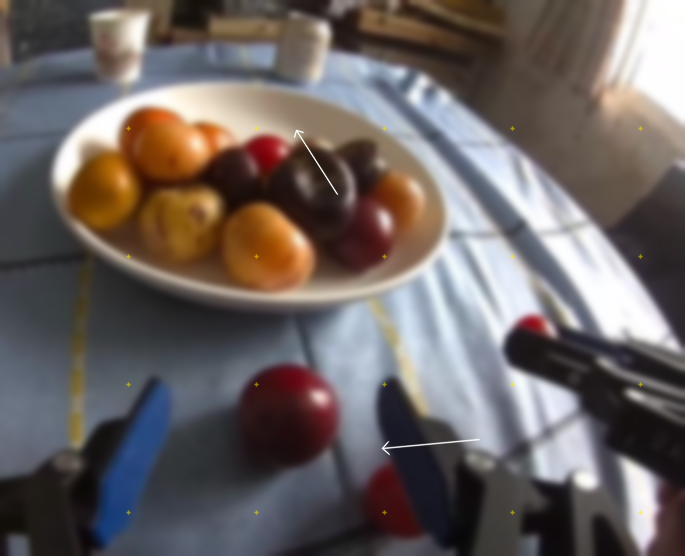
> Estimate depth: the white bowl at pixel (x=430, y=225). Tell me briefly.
237 mm or so.
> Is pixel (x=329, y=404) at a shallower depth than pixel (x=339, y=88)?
yes
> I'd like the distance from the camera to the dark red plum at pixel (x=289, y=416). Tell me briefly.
It's 124 mm away.
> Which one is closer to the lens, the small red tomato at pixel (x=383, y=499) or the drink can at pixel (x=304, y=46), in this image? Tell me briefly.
The small red tomato, I think.
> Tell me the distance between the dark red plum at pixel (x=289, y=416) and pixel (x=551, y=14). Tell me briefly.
They're about 1726 mm apart.
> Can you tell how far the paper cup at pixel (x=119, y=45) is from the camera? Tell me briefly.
Close to 311 mm.
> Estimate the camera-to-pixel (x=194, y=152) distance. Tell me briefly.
Roughly 165 mm.
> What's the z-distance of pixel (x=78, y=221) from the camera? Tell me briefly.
Somewhere near 148 mm.
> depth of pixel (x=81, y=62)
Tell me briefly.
Pixel (x=81, y=62) sits about 363 mm away.
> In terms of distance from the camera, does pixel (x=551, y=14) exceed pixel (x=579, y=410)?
yes
